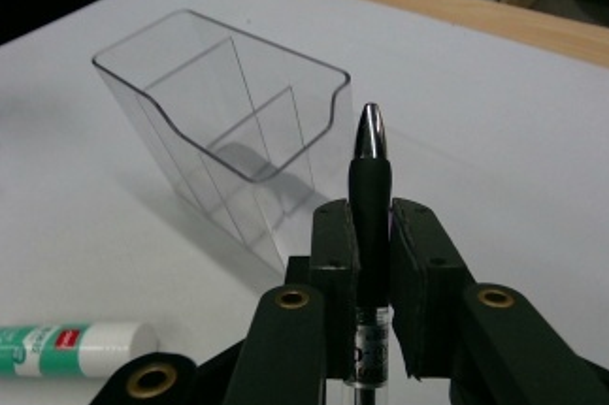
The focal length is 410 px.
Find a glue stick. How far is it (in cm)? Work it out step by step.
Position in the image: (70, 349)
Edge pixels: (50, 324), (50, 375)
Span in the image = 375 - 324 = 51 px
Physical span ≈ 2.4 cm
Distance from the camera = focal length × physical span / span in the image = 410 × 2.4 / 51 = 19.3 cm
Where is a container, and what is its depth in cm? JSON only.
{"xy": [236, 106], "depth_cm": 25.8}
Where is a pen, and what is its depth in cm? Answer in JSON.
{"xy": [364, 400], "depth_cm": 8.9}
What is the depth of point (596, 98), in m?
0.297
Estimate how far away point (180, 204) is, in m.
0.276
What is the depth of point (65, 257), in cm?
25.8
